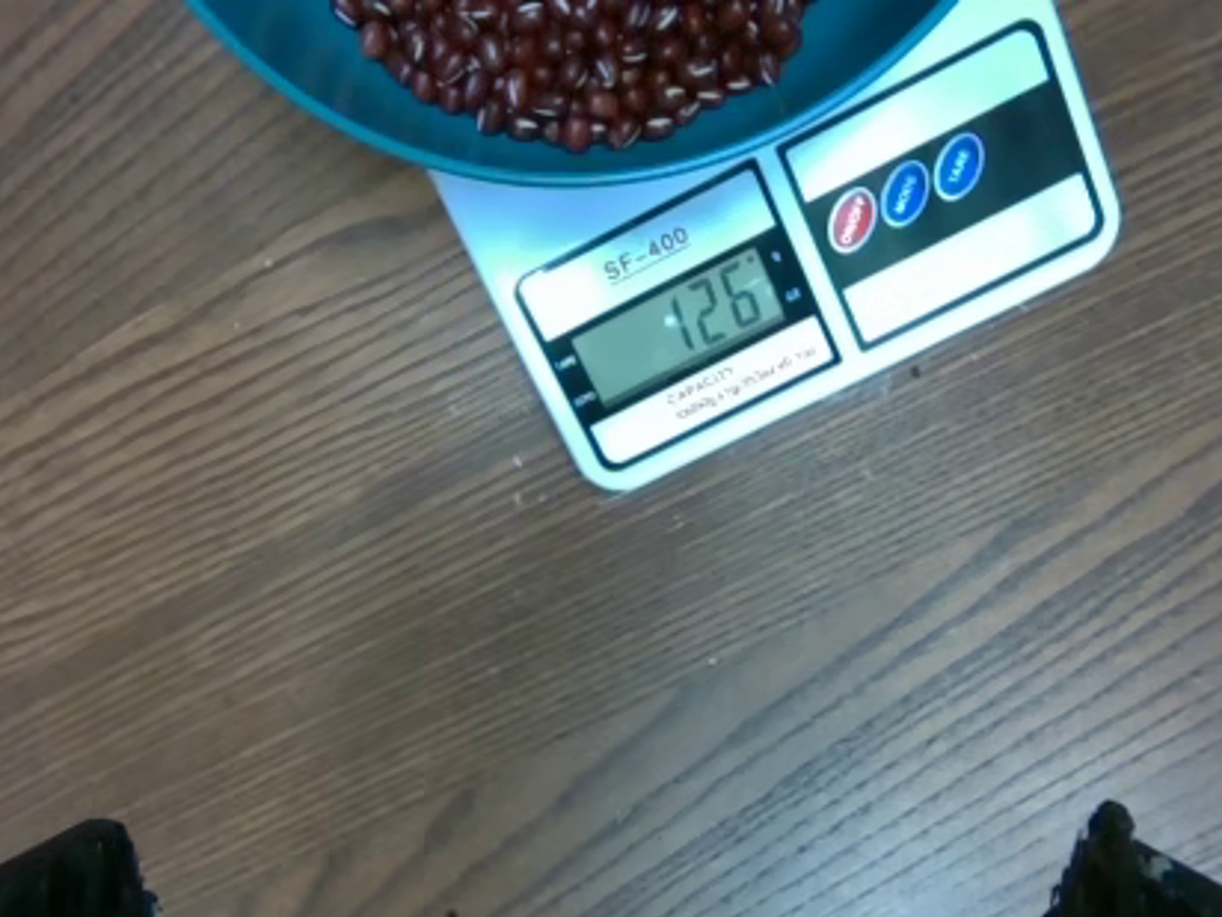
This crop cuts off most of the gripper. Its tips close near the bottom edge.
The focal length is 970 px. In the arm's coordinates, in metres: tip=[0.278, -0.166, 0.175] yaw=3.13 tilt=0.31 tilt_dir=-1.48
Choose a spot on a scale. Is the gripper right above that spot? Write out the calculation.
Scale: at (716, 292)
Going straight down, the gripper lands at: (637, 562)
Error right in the image: about 0.020 m
Error up in the image: about 0.074 m
Image right, in the arm's axes = (cos(yaw), sin(yaw)) = (cos(3.13), sin(3.13)) = (-1.000, 0.012)
Image up, in the arm's axes = (-sin(yaw), cos(yaw)) = (-0.012, -1.000)
Move = error right * image right + error up * image up = 0.020 * (-1.000, 0.012) + 0.074 * (-0.012, -1.000) = (-0.021, -0.074) m
Target = tip + move = (0.278, -0.166) + (-0.021, -0.074) = (0.257, -0.240) m
Length of the move = sqrt((-0.021)^2 + (-0.074)^2) = 0.077 m
Lined up (within 0.02 m)? 0.077 >= 0.02, so no
